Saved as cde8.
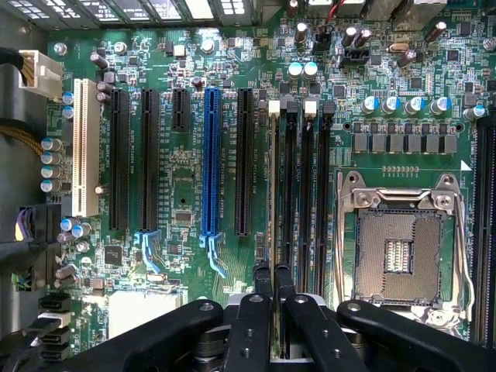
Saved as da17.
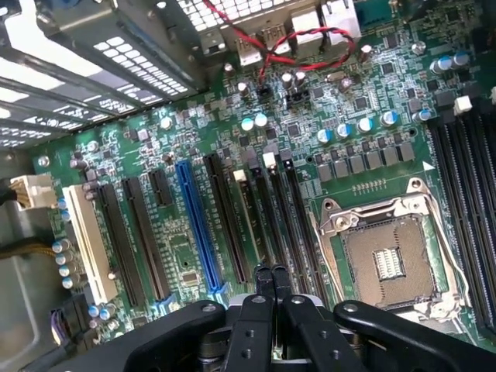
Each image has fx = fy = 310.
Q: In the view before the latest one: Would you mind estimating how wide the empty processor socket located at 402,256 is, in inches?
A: Approximately 1.9 inches.
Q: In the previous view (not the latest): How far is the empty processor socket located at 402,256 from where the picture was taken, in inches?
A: Approximately 7.3 inches.
